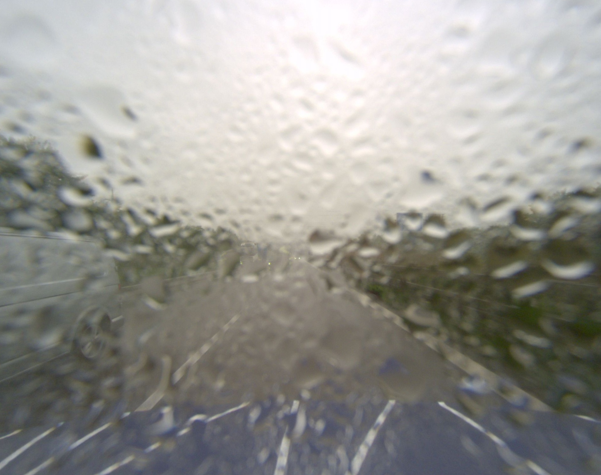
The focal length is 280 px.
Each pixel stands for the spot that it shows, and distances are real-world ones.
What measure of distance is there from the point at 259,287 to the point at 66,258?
5509 millimetres

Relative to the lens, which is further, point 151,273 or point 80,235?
point 151,273

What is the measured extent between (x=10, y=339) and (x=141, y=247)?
36.8 m

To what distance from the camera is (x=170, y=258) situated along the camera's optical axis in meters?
39.1

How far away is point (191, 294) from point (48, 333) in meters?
5.92

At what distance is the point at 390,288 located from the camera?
9.53 m

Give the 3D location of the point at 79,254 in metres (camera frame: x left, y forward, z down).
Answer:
(3.26, 4.11, 0.27)

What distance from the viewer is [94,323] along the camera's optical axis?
4.08m

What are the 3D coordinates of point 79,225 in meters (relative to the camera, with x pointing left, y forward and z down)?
(20.49, 26.10, -1.01)

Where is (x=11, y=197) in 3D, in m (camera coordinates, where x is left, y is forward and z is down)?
(19.44, 19.03, -2.64)

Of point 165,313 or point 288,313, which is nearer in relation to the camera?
point 165,313

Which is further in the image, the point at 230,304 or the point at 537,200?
the point at 537,200

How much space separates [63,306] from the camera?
3.61 meters

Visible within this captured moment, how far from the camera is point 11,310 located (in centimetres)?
293

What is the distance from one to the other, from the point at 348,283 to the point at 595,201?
2739cm

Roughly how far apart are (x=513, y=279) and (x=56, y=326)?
30.1 feet

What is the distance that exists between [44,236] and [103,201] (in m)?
8.60

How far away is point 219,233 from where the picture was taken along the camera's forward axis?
7278 cm

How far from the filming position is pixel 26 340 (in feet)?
9.90

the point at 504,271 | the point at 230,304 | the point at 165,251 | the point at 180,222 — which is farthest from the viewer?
the point at 180,222

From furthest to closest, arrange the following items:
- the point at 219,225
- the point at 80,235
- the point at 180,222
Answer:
the point at 219,225 → the point at 180,222 → the point at 80,235

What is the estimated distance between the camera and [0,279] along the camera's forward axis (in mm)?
2960

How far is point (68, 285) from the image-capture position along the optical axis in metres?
3.78
